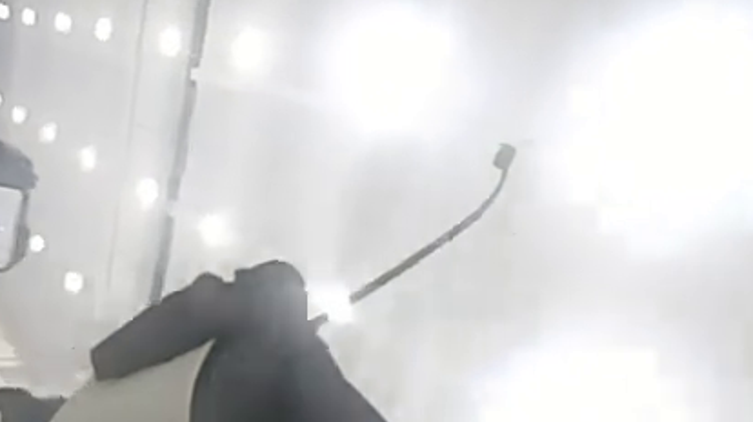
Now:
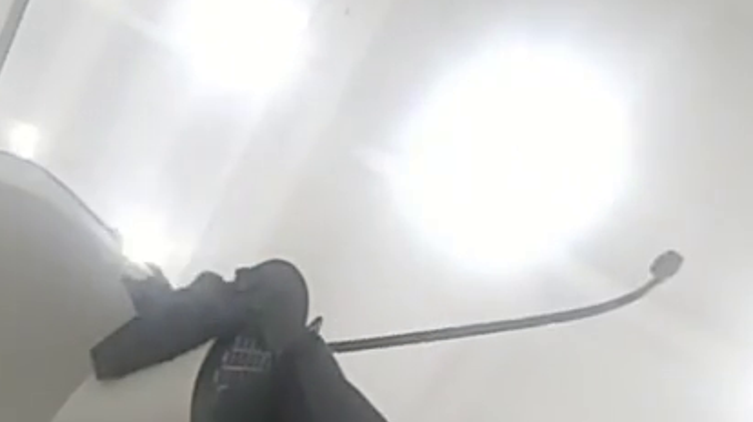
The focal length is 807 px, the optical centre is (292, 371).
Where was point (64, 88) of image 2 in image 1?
[239, 174]
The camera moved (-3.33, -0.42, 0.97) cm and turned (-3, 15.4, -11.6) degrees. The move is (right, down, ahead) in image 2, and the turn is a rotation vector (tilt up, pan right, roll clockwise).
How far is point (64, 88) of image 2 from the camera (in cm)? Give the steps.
Same point in image 1: (239, 174)
Lens distortion: small
With the camera's turn undone = (239, 174) rotated by (3, -15.4, 11.6) degrees = (60, 88)
Parallax in x = 60 - 64 = -4 px, too small to triangulate
Depth ≈ 522.2 cm
